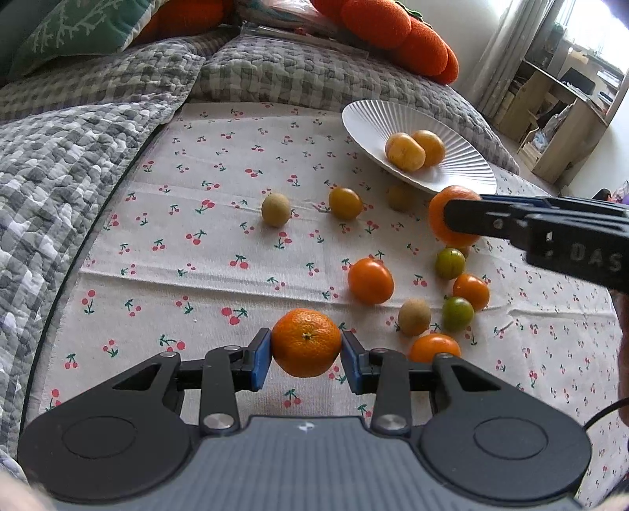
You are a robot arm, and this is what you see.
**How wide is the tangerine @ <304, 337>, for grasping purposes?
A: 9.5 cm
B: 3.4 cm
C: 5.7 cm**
B

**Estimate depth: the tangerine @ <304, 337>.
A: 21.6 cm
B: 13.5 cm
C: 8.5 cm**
B

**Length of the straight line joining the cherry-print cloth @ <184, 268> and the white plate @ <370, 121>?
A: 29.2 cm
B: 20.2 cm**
A

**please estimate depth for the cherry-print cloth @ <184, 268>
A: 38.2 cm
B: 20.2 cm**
B

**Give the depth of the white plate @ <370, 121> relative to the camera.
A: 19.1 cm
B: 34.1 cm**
B

